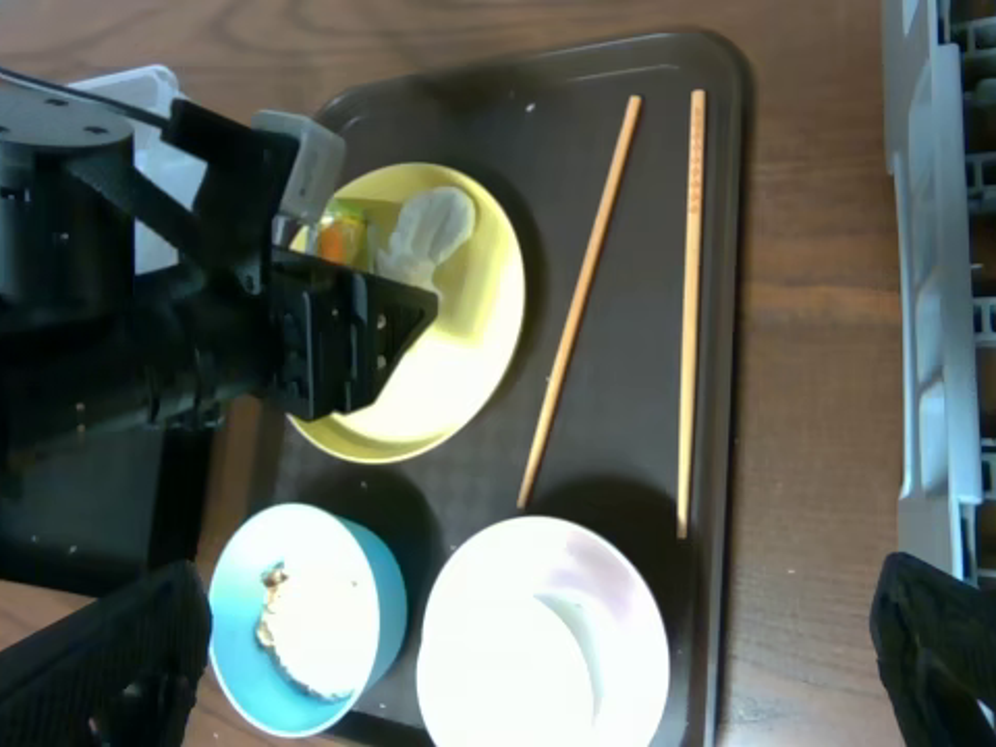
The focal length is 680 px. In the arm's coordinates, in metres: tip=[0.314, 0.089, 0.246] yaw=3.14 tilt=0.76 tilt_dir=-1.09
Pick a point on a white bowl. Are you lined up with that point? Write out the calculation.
White bowl: at (536, 559)
Where the gripper would land if it went straight down: (742, 553)
Offset right in the picture ≈ -0.091 m
Offset up in the picture ≈ -0.003 m
Picture right, in the arm's axes = (cos(yaw), sin(yaw)) = (cos(3.14), sin(3.14)) = (-1.000, 0.002)
Picture up, in the arm's axes = (-sin(yaw), cos(yaw)) = (-0.002, -1.000)
Move = offset right × picture right + offset up × picture up = -0.091 × (-1.000, 0.002) + (-0.003) × (-0.002, -1.000) = (0.091, 0.003) m
Target = tip + move = (0.314, 0.089) + (0.091, 0.003) = (0.405, 0.092) m
Distance to move = √(0.091² + 0.003²) = 0.091 m
Lined up (within 0.02 m)? 0.091 ≥ 0.02, so no
